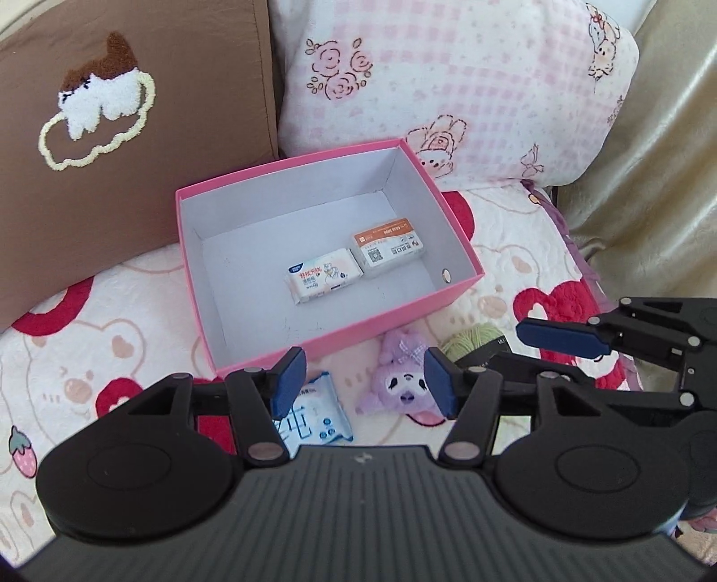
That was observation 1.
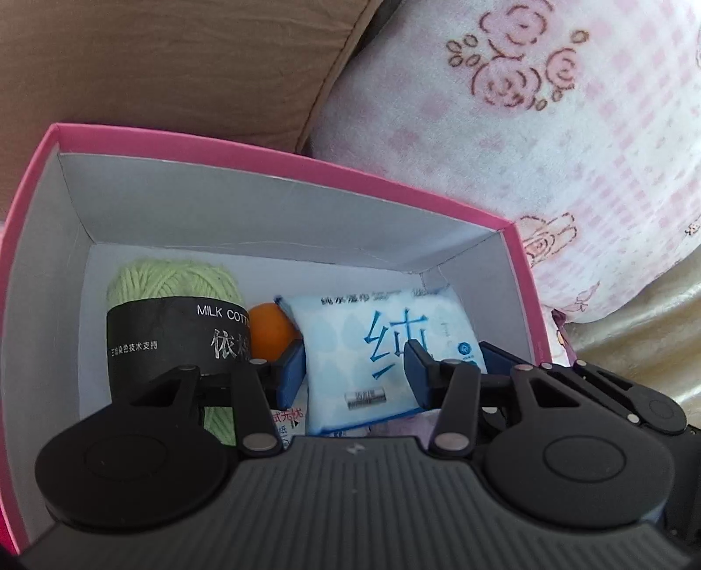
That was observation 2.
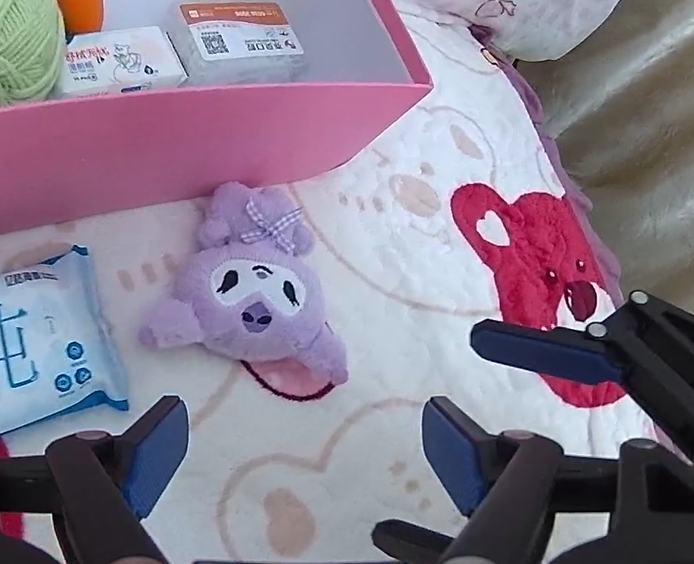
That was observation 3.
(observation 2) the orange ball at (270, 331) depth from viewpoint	17.5 centimeters
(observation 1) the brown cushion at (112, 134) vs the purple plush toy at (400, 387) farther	The purple plush toy
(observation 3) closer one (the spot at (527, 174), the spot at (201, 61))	The spot at (201, 61)
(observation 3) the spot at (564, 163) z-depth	89.4 centimeters
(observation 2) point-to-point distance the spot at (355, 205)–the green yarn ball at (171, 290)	10.5 centimeters
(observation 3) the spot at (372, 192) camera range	39.6 centimeters
